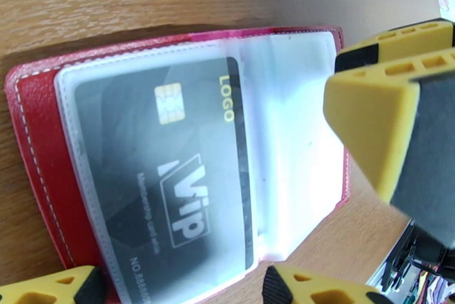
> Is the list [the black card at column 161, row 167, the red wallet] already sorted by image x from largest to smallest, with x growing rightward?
yes
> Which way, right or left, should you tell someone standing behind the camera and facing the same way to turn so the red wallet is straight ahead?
left
